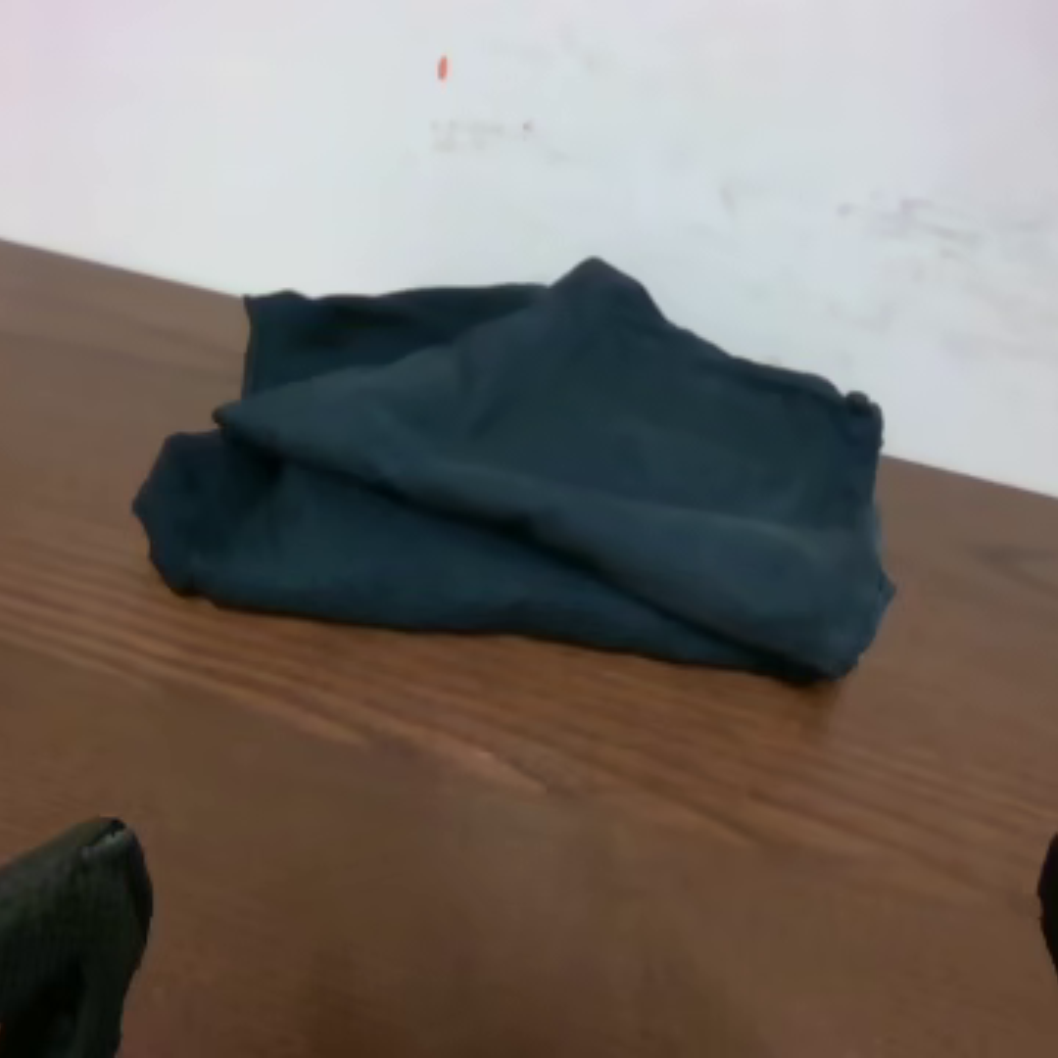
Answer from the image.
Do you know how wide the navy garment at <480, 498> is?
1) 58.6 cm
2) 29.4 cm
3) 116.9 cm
2)
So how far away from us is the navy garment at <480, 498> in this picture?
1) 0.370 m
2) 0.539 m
1)
